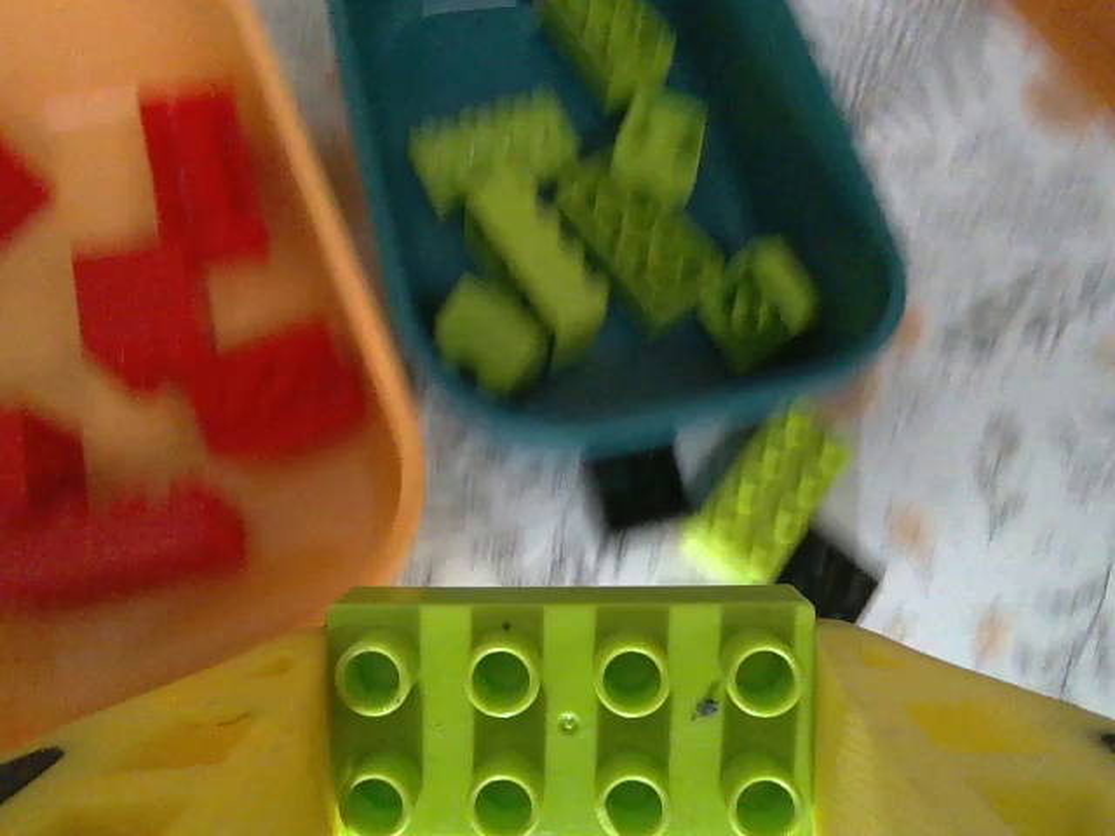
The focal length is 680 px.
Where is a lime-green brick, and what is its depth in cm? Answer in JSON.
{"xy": [497, 713], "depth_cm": 8.1}
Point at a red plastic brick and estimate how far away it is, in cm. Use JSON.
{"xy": [281, 396], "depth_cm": 21.7}
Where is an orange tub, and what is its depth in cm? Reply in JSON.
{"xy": [331, 514], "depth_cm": 22.8}
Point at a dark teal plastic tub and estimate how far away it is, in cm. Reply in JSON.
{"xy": [779, 166], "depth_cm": 26.6}
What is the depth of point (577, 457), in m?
0.251
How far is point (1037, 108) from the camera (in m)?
0.342
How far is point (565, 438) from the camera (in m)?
0.184
